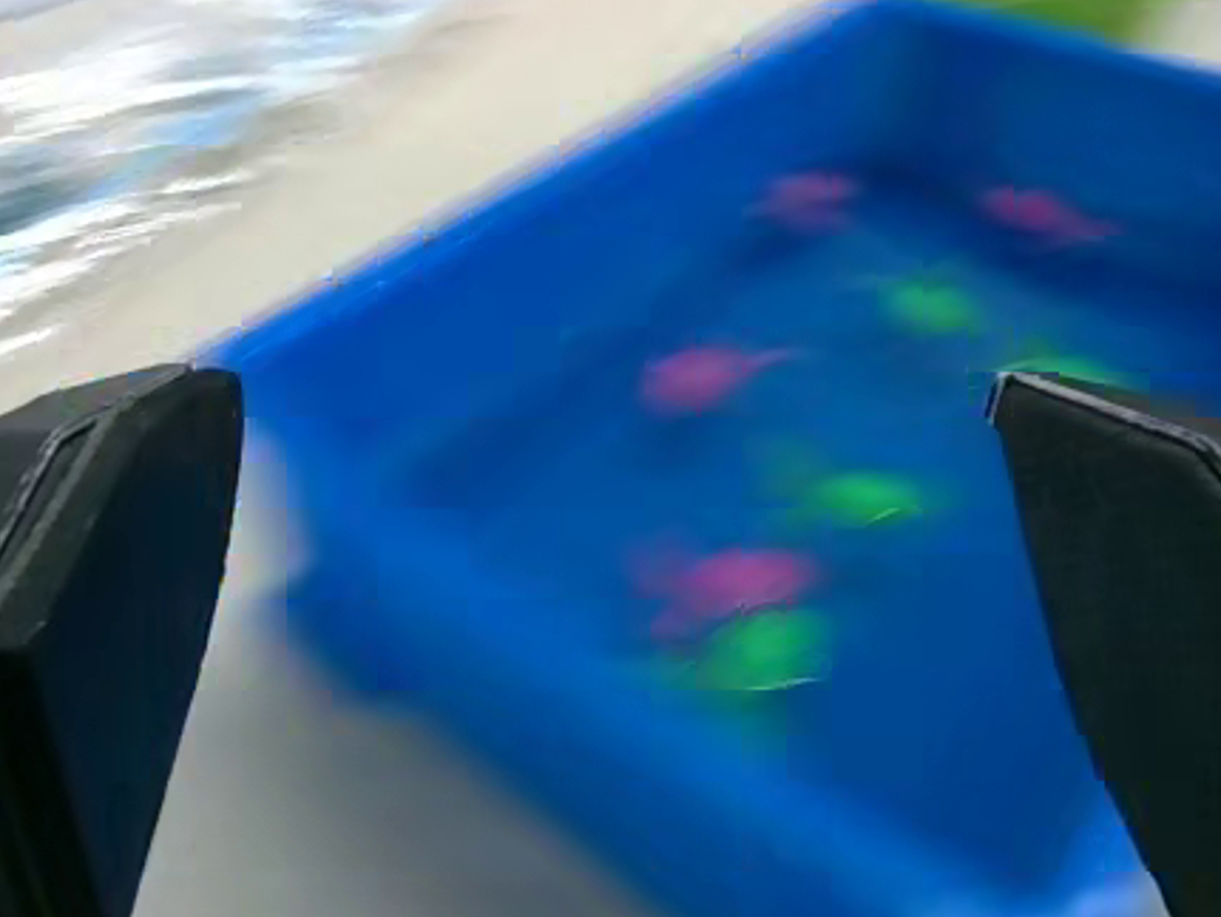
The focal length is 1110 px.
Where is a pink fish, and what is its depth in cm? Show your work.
Position in the image: (725, 583)
Opposite edges: (653, 598), (800, 554)
Size in the image = √((800 − 653)² + (598 − 554)²) = 153 px
True size ≈ 3.6 cm
Distance from the camera = focal length × true size / size in the image = 1110 × 3.6 / 153 = 26.1 cm
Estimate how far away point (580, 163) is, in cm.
29.3
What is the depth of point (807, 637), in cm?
23.8
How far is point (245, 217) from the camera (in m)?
0.43
